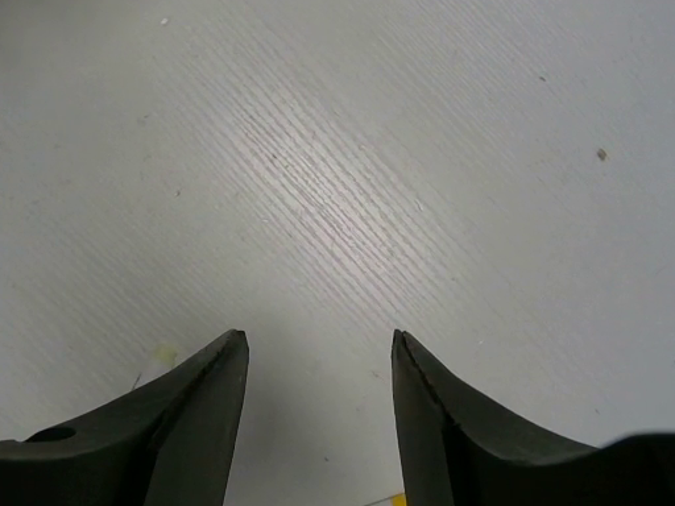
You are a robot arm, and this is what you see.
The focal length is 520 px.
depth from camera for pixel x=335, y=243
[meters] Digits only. 0.280
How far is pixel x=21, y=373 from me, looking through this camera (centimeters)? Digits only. 25.9
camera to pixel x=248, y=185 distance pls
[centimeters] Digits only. 27.7
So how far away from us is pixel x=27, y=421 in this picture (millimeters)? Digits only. 258
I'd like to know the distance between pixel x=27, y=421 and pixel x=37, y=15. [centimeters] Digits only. 20.8
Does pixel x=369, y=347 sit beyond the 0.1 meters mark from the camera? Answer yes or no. Yes.
